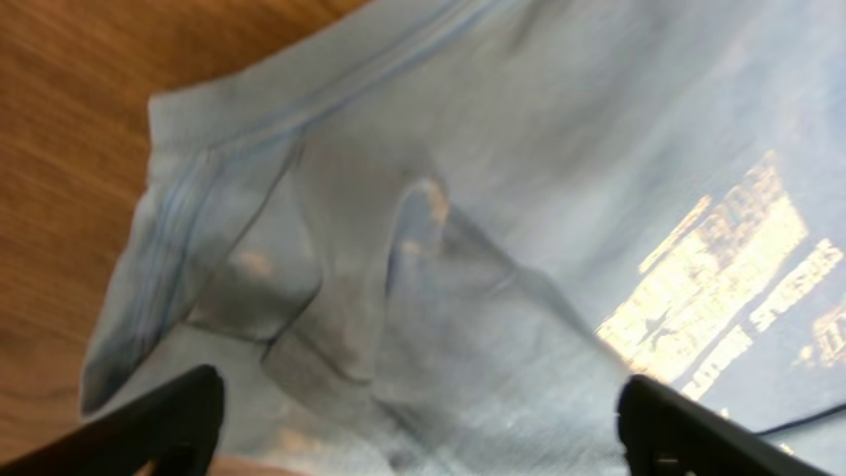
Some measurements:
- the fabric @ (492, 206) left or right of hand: right
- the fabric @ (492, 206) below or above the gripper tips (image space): above
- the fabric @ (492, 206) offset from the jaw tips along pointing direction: 7.5 centimetres
